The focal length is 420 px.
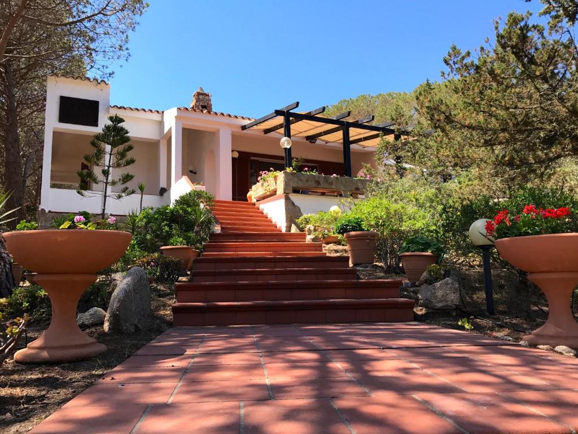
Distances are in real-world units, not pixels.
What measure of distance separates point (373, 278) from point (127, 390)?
4.79 m

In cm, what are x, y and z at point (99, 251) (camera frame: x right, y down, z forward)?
(-138, 25, 306)

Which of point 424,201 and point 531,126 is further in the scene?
point 424,201

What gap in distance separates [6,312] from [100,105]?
10435mm

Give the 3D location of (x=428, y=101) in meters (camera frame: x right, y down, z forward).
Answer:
(2.33, -1.93, 7.05)

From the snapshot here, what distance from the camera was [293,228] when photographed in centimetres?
983

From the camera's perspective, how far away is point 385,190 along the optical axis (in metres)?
10.3

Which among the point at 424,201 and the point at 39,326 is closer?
the point at 39,326

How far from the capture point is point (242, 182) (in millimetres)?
16062

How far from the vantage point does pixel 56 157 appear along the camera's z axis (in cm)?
1655

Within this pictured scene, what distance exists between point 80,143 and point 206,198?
28.7ft

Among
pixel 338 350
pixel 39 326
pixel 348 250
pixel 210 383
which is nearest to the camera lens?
pixel 210 383

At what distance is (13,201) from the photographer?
39.3ft

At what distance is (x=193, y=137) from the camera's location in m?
16.4

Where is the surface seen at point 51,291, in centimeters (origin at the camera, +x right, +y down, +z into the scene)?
(-173, 54, 307)

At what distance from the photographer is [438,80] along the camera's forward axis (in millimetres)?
7500

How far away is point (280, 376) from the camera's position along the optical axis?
228 cm

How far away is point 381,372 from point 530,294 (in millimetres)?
3729

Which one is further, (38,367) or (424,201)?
(424,201)

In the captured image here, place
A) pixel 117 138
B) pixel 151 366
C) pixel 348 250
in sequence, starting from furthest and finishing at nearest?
pixel 117 138 → pixel 348 250 → pixel 151 366

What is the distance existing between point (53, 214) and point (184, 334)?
1003 cm

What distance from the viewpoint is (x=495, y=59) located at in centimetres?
593

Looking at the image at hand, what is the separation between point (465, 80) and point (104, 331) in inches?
225
